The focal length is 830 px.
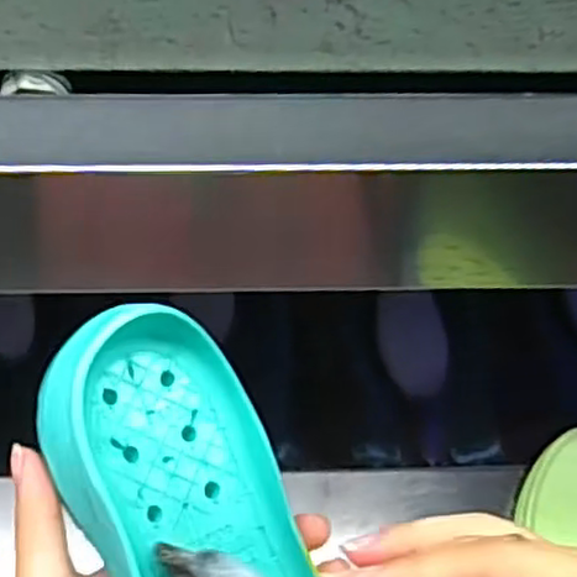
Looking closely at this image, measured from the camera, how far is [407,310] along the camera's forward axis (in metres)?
0.81

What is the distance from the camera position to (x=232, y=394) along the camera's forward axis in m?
0.31

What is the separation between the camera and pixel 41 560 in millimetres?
272

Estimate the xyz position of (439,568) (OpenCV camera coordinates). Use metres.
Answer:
(0.041, 0.078, 0.239)

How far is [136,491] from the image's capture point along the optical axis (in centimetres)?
29.0

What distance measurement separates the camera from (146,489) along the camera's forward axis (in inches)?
11.50

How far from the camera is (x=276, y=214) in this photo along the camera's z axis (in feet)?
2.52

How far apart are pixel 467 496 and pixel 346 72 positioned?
45.3cm

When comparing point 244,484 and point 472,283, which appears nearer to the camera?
point 244,484

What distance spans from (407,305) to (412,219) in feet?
0.27

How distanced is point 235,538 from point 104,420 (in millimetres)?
64

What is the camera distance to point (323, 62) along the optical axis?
0.37 m

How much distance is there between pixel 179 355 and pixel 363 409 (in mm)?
533

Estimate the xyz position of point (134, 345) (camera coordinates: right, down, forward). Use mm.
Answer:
(-58, 21, 308)

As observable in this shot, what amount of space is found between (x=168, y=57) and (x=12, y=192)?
0.47m

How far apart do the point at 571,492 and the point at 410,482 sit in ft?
0.41

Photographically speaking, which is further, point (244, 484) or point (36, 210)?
point (36, 210)

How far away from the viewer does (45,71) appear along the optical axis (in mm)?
352

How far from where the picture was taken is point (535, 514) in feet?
2.24

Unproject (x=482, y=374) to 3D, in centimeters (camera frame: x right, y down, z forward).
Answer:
(18.4, 8.2, 82.4)
